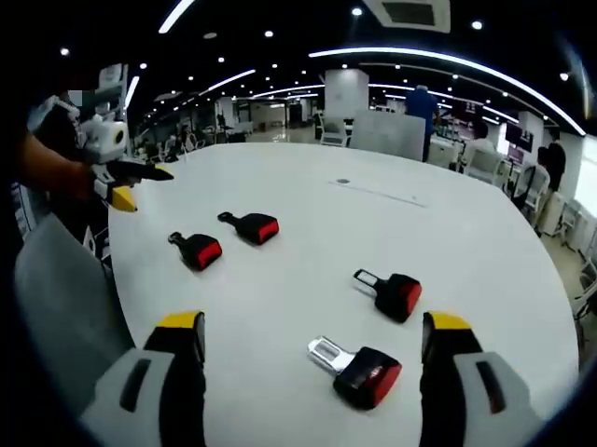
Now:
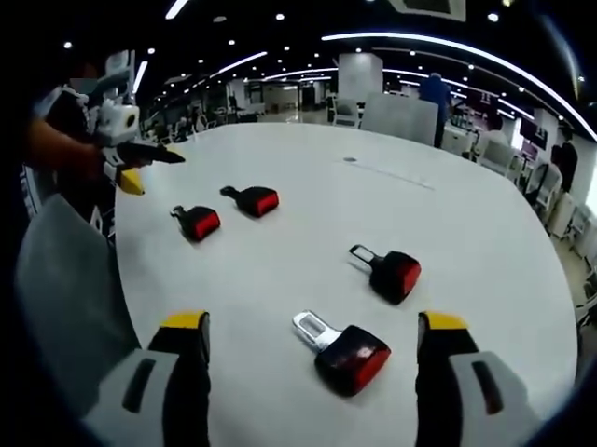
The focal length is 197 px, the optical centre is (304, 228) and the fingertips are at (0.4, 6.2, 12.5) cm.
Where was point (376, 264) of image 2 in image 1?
[380, 287]
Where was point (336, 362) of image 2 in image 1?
[355, 382]
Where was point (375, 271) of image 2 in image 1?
[379, 294]
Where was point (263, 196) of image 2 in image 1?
[264, 224]
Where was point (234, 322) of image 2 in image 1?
[246, 351]
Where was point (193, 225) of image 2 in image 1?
[194, 254]
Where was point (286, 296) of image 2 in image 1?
[295, 323]
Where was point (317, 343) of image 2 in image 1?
[334, 366]
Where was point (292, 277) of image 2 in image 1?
[300, 304]
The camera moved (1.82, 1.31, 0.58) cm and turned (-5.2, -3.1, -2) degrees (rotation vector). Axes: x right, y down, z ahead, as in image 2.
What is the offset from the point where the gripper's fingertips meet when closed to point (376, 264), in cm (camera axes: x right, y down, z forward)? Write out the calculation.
Same point in image 1: (380, 287)
Lens distortion: too large to triangulate
Depth: about 20.1 cm
Right of the camera: about 7.7 cm
Down from the camera: about 3.9 cm
From the fingertips = (right, down, depth) - fingertips = (7.7, 3.9, 20.1) - (0.4, 6.2, 12.5) = (7.3, -2.3, 7.6) cm
Would the fingertips close on that exact spot? no
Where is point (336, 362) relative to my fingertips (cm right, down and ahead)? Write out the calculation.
Same point in image 1: (355, 382)
Lens distortion: too large to triangulate
Depth: about 11.7 cm
Right of the camera: about 2.3 cm
Down from the camera: about 9.7 cm
From the fingertips = (right, down, depth) - fingertips = (2.3, 9.7, 11.7) - (0.4, 6.2, 12.5) = (1.9, 3.5, -0.8) cm
Would the fingertips close on that exact spot? no
